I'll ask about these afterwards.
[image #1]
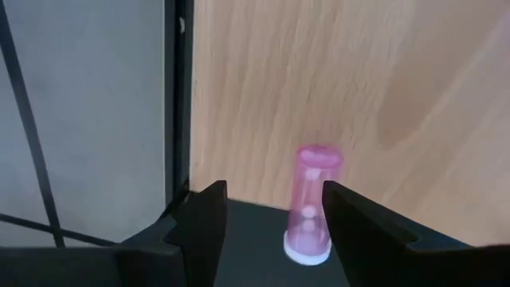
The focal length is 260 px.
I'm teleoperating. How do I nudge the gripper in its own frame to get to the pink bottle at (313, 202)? Right by 0.8 inches, then down by 0.8 inches, then forward by 0.9 inches
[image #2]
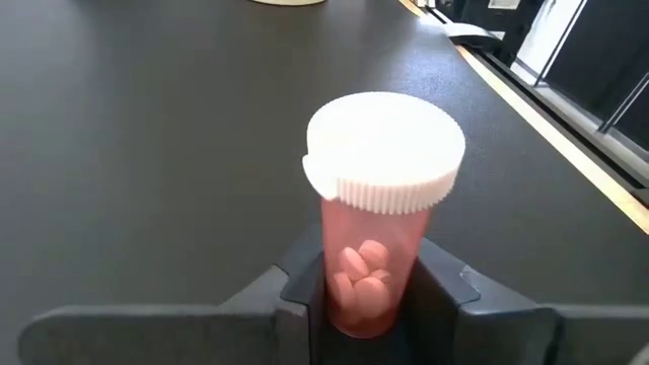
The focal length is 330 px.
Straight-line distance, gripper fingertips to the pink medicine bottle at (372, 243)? 2.0 inches
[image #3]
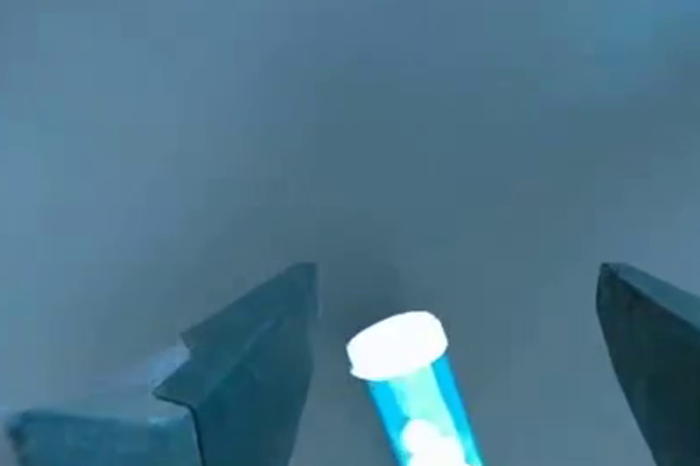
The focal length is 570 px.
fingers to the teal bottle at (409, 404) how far 2.0 inches
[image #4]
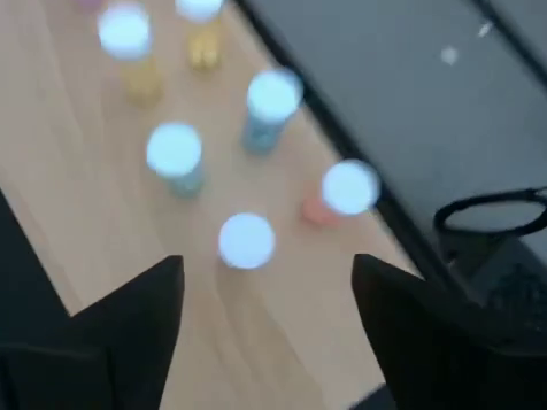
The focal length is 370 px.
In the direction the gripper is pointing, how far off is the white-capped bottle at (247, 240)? 2.5 inches
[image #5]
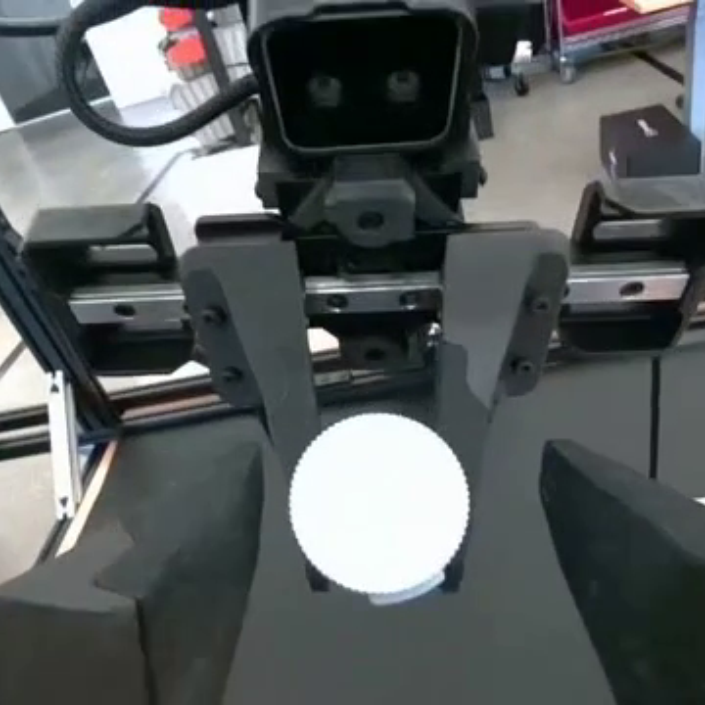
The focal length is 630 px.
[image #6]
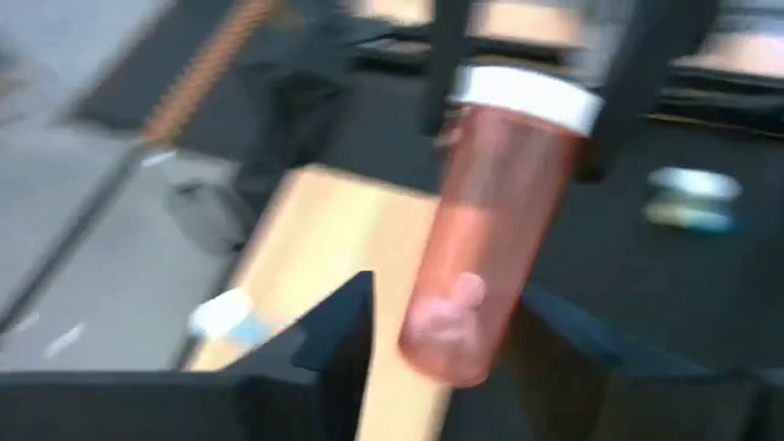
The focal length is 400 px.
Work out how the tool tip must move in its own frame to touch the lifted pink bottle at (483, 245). Right by 0.3 inches, then up by 1.0 inches, then back by 0.9 inches
